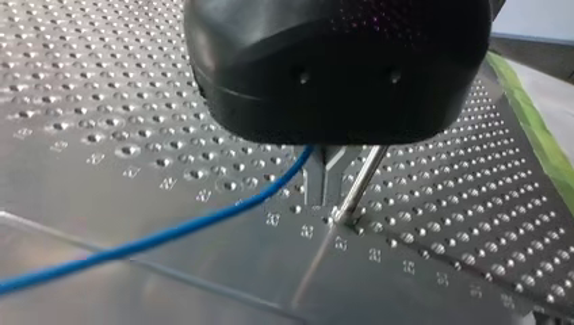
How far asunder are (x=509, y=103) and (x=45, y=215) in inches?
20.65

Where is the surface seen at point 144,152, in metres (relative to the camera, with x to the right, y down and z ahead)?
(-0.085, -0.013, 0.237)

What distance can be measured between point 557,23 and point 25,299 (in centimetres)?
84.0

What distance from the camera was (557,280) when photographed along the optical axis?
0.857 feet

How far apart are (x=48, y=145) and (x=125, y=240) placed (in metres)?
0.076

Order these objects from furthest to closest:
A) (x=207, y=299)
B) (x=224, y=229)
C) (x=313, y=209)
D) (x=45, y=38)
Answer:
(x=45, y=38), (x=313, y=209), (x=224, y=229), (x=207, y=299)

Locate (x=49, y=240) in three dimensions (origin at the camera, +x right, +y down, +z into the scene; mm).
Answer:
(-102, 27, 174)

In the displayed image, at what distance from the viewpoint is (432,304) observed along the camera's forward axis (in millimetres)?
213

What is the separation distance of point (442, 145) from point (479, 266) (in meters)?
0.145

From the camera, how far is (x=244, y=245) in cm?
20.5

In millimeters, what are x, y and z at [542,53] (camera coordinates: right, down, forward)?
(474, -231, 780)

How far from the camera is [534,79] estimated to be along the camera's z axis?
0.674 meters

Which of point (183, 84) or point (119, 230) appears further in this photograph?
point (183, 84)

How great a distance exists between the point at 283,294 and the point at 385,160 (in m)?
0.160

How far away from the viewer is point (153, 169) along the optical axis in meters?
0.228

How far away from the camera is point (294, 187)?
0.832 feet

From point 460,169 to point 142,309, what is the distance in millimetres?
272

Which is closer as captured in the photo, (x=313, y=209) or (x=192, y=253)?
(x=192, y=253)

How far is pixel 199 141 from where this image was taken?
26.2cm

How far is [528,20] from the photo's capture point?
0.706m

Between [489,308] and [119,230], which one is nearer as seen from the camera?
[119,230]

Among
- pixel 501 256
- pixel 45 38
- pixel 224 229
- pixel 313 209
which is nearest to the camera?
pixel 224 229

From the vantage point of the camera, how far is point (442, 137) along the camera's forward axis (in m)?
0.378
